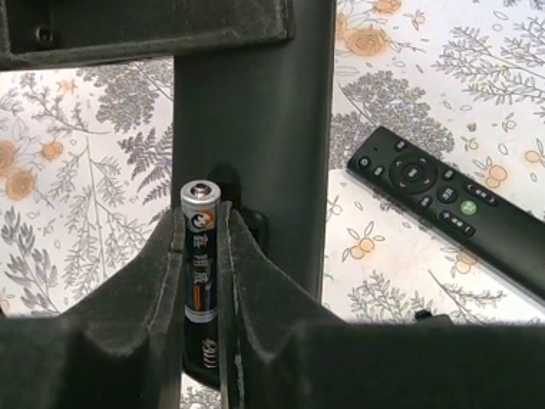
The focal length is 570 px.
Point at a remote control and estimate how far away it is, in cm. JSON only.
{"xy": [525, 248], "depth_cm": 32.0}
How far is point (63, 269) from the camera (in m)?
0.426
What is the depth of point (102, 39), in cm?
15.9
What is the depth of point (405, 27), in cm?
43.4
